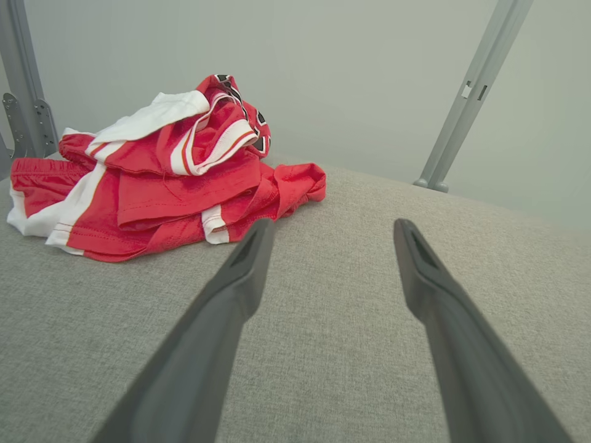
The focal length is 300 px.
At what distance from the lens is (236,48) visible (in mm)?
580

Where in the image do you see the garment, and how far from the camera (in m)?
(163, 178), 0.261 m

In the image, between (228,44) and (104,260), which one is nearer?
(104,260)

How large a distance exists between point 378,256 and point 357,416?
137mm

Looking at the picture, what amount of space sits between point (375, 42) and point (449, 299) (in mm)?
595

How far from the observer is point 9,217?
9.85 inches

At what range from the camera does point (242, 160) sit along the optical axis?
307 mm

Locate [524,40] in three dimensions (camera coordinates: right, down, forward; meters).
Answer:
(0.431, -0.343, 0.505)

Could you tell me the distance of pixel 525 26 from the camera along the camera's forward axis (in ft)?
1.617

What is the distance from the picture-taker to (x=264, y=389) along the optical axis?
0.180 m

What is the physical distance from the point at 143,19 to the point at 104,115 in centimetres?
23.7

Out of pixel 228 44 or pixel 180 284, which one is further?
pixel 228 44

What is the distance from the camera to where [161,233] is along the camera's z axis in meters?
0.240

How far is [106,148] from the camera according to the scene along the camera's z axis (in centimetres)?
26.2

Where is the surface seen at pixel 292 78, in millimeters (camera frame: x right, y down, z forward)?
(-6, -288, 596)

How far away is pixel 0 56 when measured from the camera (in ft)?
2.048

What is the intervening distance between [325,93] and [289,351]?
0.536 m

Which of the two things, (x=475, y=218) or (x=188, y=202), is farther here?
(x=475, y=218)
